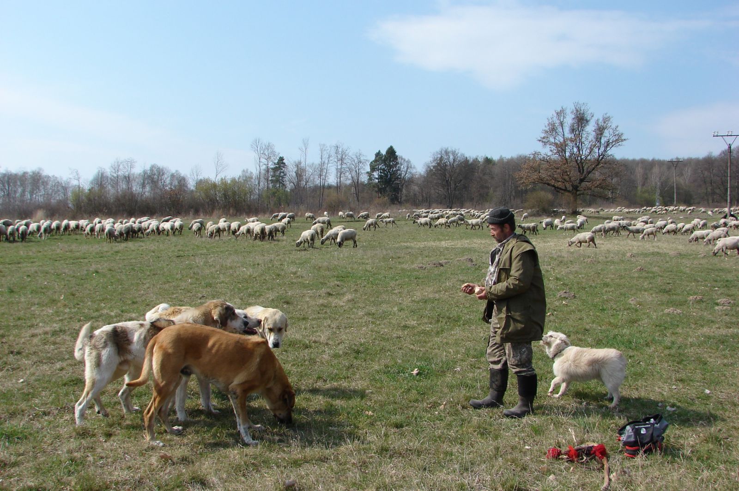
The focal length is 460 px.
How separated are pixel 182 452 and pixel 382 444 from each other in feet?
6.30

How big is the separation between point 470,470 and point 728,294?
38.9 feet

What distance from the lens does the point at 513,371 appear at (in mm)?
5203

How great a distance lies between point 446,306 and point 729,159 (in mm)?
62558

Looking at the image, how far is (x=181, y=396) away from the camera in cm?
532

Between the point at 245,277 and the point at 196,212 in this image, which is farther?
the point at 196,212

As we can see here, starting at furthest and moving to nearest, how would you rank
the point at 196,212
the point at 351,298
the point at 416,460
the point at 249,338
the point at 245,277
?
the point at 196,212, the point at 245,277, the point at 351,298, the point at 249,338, the point at 416,460

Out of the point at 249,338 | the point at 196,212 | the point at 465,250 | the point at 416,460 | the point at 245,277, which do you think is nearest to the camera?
the point at 416,460

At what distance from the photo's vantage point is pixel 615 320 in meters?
9.73

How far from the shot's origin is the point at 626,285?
1354 cm

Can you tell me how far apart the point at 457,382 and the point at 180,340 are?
3656 mm

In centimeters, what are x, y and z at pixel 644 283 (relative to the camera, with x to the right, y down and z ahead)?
(819, 112, 1374)

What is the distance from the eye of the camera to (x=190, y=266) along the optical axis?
58.3 ft

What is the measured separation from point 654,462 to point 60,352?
8452 millimetres

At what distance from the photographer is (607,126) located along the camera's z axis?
194 feet

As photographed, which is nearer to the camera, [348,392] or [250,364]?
[250,364]

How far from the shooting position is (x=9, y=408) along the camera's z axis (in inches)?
213

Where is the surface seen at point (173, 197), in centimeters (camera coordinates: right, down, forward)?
(-2694, -657, 6341)

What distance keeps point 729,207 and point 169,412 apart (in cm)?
6344

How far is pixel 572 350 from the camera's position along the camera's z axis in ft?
19.5

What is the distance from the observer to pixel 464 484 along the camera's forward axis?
3.69 m

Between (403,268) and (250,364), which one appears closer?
(250,364)

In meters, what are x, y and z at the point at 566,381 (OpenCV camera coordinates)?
(2.51, 1.73, 5.88)
